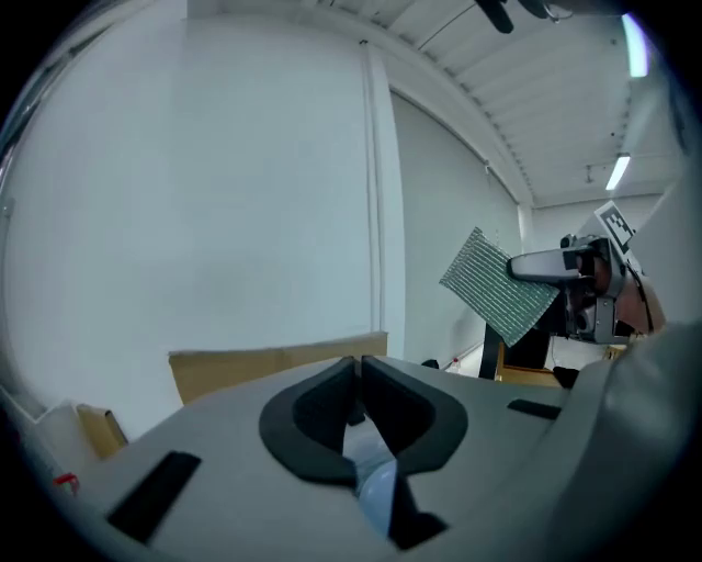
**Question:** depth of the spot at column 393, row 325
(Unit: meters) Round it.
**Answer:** 0.54 m

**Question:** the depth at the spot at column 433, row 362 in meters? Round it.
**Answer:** 0.99 m

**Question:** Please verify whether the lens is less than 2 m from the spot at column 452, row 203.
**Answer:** Yes

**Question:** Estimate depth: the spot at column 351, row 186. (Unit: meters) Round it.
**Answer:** 0.50 m

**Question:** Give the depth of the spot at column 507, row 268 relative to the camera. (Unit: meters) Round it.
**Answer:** 0.15 m

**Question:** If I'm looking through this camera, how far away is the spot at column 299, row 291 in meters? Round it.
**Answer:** 0.43 m

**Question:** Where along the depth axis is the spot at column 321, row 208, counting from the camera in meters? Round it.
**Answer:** 0.46 m

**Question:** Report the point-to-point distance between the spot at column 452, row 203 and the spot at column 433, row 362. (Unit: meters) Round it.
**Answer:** 1.17 m

